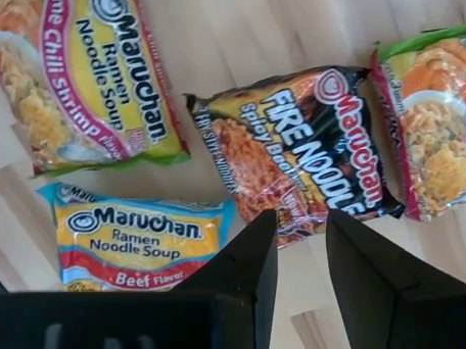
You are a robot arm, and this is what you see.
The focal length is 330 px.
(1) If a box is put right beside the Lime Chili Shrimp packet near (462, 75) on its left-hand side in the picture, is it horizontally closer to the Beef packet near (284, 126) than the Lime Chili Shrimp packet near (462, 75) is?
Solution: Yes
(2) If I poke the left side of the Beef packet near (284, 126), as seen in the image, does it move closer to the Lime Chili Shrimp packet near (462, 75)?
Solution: Yes
